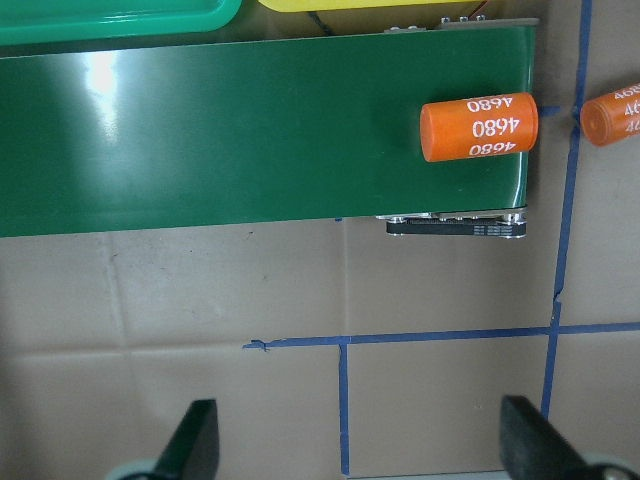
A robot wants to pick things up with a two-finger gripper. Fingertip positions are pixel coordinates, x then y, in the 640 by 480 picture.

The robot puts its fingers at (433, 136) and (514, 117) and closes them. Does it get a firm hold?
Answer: No

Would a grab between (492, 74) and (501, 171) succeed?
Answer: Yes

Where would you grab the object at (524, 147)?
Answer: [[473, 83], [474, 167]]

